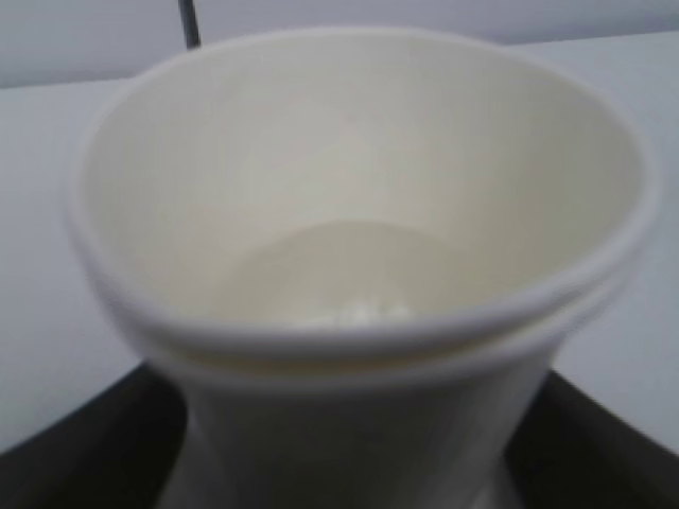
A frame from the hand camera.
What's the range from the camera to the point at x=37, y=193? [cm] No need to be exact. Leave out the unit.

19

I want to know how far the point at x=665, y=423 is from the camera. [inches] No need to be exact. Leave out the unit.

5

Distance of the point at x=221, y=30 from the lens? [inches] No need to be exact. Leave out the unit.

11

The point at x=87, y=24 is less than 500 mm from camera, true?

yes

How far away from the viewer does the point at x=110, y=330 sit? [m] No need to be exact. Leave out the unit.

0.14

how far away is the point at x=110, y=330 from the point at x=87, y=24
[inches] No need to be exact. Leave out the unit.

8

